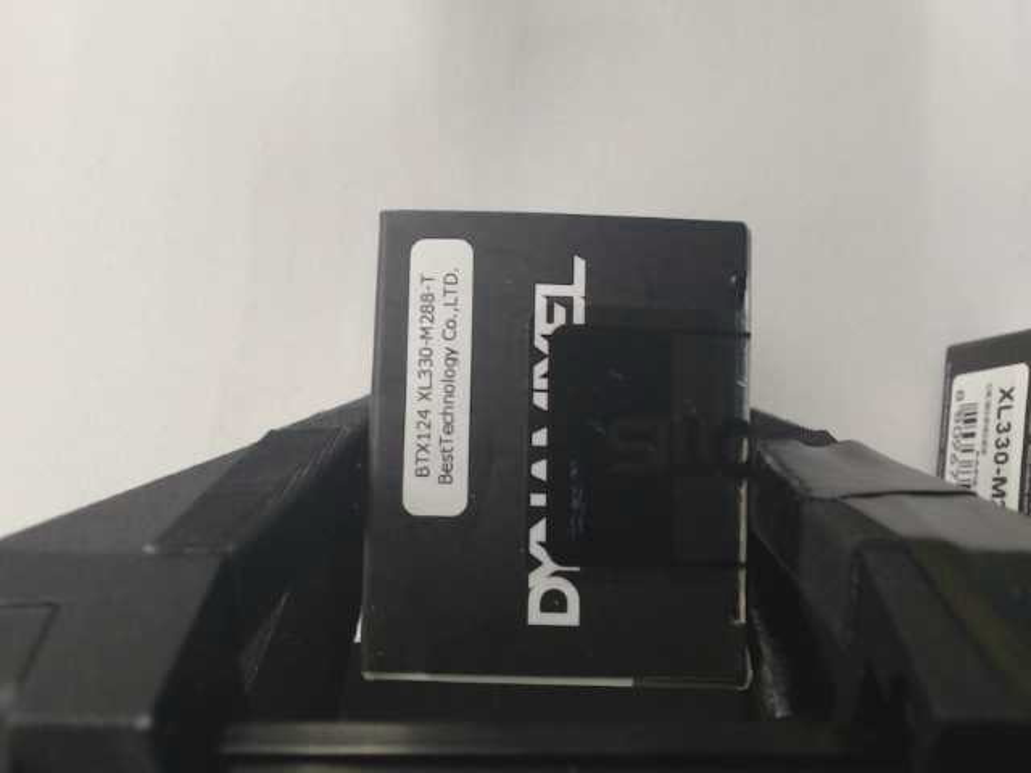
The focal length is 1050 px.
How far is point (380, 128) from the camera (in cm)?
19.8
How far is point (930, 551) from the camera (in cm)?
8.7
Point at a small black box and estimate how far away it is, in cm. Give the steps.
Location: (556, 527)
Endpoints: (555, 682), (568, 216)
Apparent size = √((568 - 555)² + (682 - 216)²) = 466 px
Real size ≈ 5.8 cm
Distance = focal length × real size / apparent size = 1050 × 5.8 / 466 = 13.1 cm
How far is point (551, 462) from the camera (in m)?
0.129
